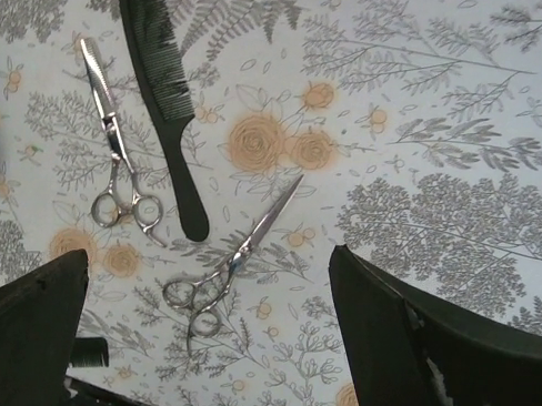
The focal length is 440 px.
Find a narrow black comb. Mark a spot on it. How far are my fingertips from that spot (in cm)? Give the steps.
Where the fingertips would meet: pixel (208, 259), depth ≈ 14.9 cm
Narrow black comb: pixel (153, 51), depth ≈ 32.3 cm
Ahead = object depth - fingertip depth = 32.3 - 14.9 = 17.4 cm
Right of the fingertips ≈ -4.2 cm
Down from the fingertips ≈ -13.2 cm
Straight-line distance = √(ahead² + right² + down²) = √(17.4² + (-4.2)² + (-13.2)²) = 22.2 cm
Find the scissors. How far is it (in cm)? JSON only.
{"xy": [107, 209], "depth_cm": 34.6}
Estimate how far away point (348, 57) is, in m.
0.306
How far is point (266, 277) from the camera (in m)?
0.337
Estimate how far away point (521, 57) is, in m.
0.291
